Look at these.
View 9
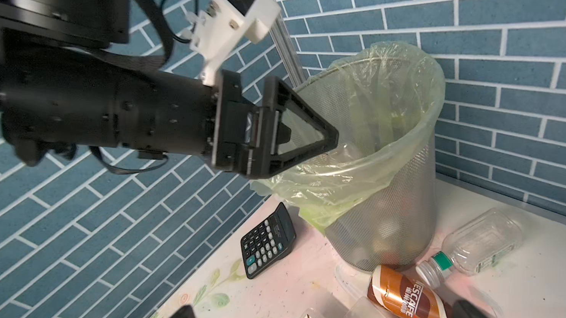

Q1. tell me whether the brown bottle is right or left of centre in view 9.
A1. right

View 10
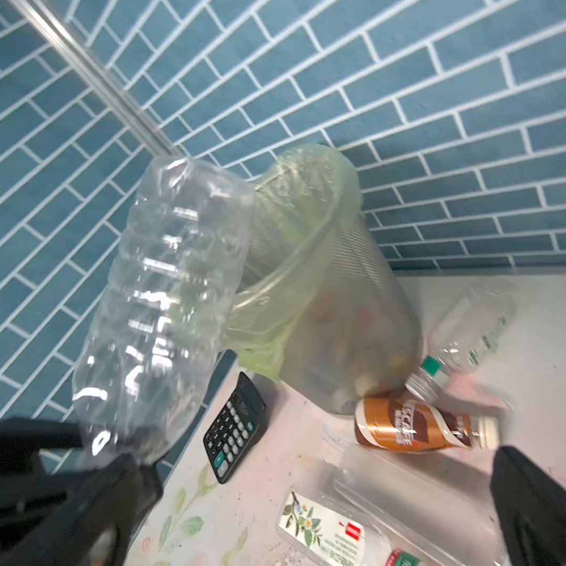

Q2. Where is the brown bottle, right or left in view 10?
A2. right

